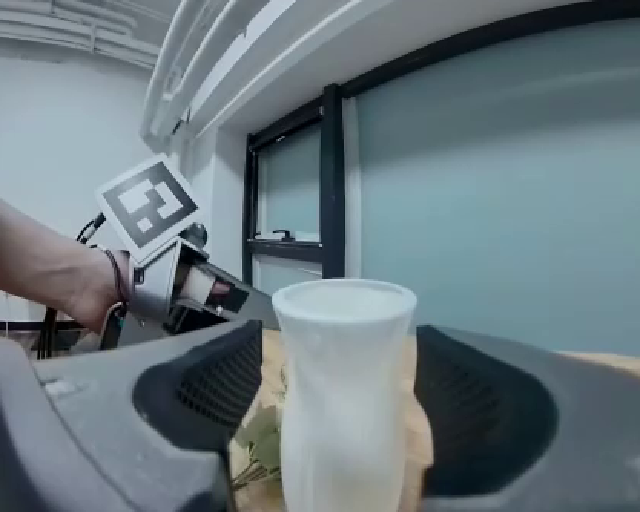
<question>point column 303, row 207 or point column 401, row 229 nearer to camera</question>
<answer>point column 401, row 229</answer>
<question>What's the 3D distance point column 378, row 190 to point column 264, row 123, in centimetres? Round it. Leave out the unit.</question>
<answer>105</answer>
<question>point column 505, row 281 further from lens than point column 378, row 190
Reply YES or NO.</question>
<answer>NO</answer>
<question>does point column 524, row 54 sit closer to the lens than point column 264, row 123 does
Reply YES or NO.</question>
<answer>YES</answer>
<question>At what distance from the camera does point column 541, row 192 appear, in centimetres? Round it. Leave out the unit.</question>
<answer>56</answer>
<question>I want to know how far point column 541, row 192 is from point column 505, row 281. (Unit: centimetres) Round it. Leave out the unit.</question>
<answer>33</answer>
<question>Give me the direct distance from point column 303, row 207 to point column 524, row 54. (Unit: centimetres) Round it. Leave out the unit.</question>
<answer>133</answer>
